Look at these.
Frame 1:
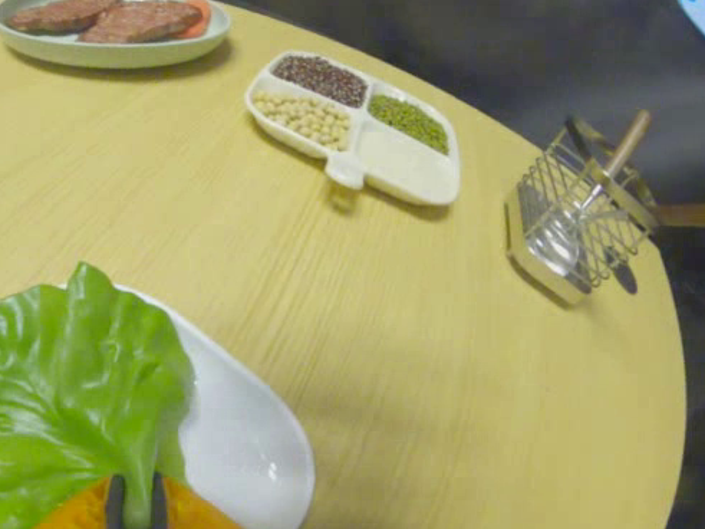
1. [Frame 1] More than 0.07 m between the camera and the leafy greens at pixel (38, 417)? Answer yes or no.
yes
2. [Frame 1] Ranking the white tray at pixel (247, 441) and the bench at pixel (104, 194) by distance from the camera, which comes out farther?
the bench
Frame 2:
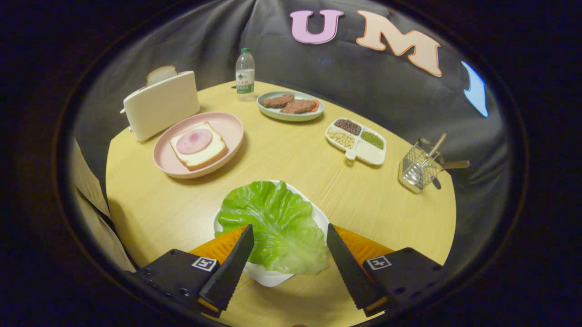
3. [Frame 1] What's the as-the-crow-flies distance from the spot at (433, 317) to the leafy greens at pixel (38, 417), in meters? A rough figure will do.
0.21 m
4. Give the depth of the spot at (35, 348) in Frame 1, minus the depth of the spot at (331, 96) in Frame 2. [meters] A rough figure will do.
-0.47 m
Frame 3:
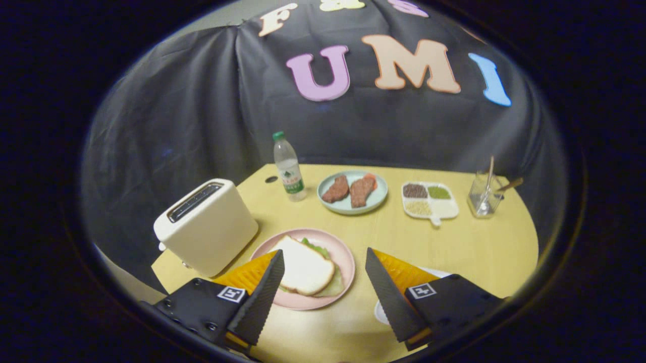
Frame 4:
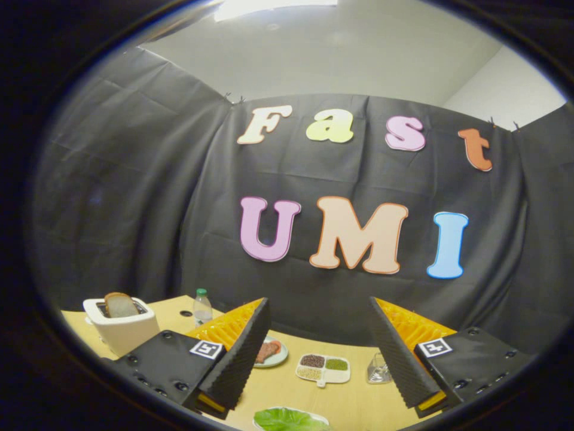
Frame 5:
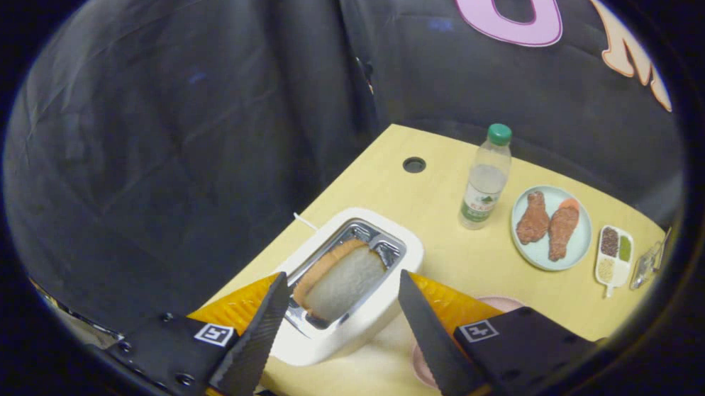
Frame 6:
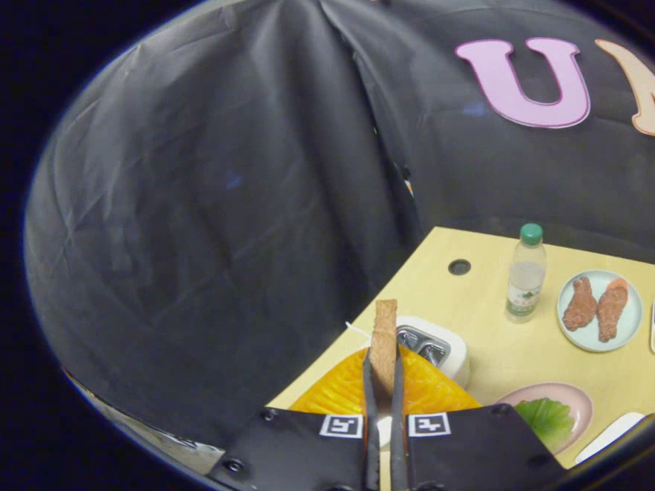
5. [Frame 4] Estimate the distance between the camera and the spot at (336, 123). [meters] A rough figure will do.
0.86 m
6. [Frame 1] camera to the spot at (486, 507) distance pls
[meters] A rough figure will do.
0.21 m
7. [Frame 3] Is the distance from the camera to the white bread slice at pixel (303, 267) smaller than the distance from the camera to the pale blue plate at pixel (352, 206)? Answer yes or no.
yes
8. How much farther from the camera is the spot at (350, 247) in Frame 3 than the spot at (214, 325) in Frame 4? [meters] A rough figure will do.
0.24 m
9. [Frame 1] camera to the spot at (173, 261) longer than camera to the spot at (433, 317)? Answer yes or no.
no
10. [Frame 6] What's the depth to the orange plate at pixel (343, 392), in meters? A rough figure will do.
0.09 m
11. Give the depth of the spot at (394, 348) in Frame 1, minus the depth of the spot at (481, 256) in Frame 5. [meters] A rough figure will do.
-0.12 m
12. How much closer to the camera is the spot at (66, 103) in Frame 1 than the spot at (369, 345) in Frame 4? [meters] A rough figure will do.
0.34 m
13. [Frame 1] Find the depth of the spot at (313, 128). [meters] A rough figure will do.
0.31 m
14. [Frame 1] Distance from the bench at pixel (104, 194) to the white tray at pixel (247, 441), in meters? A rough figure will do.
0.17 m
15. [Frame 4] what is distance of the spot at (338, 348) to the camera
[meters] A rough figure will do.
0.55 m
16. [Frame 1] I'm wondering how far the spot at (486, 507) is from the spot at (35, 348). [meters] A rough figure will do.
0.23 m
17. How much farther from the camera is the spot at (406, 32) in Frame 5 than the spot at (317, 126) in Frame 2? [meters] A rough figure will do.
0.07 m
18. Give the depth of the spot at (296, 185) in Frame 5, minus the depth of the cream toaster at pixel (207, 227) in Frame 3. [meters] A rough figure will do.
0.45 m
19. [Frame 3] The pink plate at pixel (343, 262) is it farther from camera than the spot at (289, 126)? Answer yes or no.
no
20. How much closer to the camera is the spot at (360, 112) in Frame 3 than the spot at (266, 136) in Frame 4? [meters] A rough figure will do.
0.39 m
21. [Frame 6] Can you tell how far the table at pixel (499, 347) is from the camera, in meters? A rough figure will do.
0.31 m
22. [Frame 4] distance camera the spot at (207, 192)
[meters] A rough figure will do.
1.02 m
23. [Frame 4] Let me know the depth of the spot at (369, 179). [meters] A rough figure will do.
0.75 m
